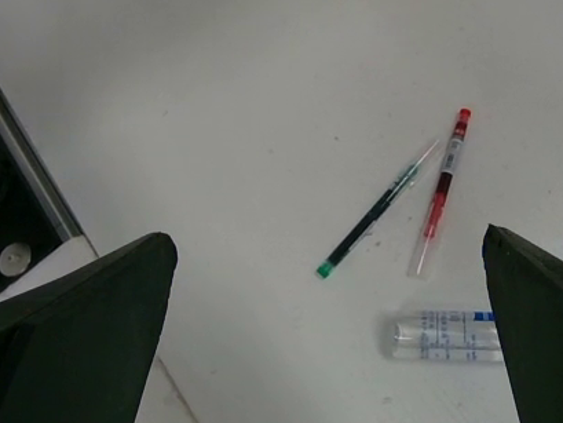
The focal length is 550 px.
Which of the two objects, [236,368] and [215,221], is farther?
[215,221]

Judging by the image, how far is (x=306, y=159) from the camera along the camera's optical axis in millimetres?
452

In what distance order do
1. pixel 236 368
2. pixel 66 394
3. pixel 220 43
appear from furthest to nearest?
1. pixel 220 43
2. pixel 236 368
3. pixel 66 394

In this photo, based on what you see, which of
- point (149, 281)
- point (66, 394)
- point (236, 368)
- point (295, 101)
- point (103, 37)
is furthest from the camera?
point (103, 37)

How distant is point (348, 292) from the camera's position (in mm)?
406

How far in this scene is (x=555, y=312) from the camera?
0.10 meters

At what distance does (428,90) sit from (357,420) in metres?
0.26

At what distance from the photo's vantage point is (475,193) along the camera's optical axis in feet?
1.32

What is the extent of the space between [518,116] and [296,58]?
0.20 metres

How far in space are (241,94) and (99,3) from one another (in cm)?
20.9

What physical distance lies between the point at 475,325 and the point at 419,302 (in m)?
0.05

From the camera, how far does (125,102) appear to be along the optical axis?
52.3cm

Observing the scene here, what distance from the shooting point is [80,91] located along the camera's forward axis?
21.39 inches

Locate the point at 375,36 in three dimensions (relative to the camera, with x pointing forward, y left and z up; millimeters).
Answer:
(473, -84, 157)

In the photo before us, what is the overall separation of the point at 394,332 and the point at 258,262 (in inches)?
4.65

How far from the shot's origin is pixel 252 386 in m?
0.41

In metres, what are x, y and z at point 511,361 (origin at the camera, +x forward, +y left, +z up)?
(0.123, -0.053, -0.035)

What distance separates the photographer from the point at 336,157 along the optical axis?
445 millimetres

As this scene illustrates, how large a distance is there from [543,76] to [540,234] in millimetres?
135

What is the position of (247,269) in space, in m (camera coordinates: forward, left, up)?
(0.436, 0.026, -0.044)

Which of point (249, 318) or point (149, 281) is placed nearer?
point (149, 281)

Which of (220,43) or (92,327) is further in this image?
(220,43)

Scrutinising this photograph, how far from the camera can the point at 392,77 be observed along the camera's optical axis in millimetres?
454
